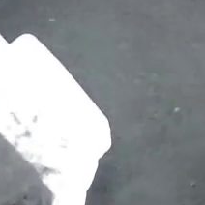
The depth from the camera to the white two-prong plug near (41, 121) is 0.167 m.
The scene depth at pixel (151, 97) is 0.175 m.
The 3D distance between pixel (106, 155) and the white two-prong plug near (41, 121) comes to 0.032 m.
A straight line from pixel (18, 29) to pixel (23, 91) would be 0.023 m long.
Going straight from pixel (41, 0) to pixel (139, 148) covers 0.071 m.
